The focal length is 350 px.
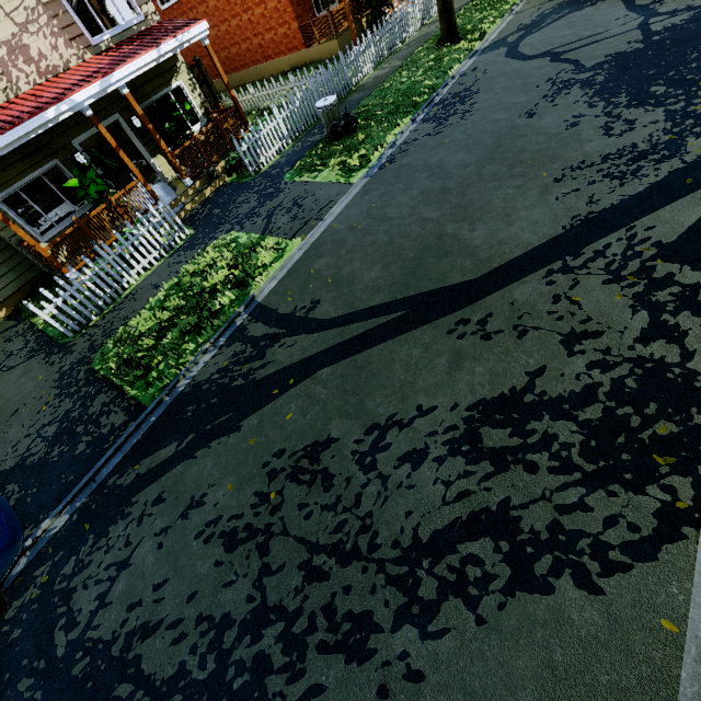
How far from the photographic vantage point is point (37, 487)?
5.71 metres

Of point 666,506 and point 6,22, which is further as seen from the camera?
point 6,22

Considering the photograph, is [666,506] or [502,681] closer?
[502,681]

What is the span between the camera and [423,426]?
13.6 feet

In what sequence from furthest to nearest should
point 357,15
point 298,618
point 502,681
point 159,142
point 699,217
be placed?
point 357,15, point 159,142, point 699,217, point 298,618, point 502,681

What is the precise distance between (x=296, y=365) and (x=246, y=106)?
16986 millimetres

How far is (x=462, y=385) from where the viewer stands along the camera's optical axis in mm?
4301

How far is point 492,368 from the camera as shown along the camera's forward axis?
4.30 metres

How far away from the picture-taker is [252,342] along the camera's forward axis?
622 cm

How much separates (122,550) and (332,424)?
3133 millimetres

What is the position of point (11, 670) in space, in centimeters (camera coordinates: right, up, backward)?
(-388, -367, -401)

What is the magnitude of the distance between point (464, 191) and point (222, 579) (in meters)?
7.36

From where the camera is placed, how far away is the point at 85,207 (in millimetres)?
10844

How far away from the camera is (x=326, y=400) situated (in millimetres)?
4859

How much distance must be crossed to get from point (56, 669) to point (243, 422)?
3.23 m

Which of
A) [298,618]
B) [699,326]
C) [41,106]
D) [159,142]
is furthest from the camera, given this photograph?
[159,142]

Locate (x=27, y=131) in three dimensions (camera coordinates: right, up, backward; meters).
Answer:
(-7.46, 5.05, -8.10)

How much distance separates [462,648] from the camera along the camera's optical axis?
2.85m

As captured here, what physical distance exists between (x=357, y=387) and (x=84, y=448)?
488 cm

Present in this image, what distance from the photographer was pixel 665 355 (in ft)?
12.2

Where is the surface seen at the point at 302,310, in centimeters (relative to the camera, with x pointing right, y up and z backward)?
(-86, 72, -629)

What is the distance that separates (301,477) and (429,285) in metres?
3.43

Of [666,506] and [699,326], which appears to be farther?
[699,326]
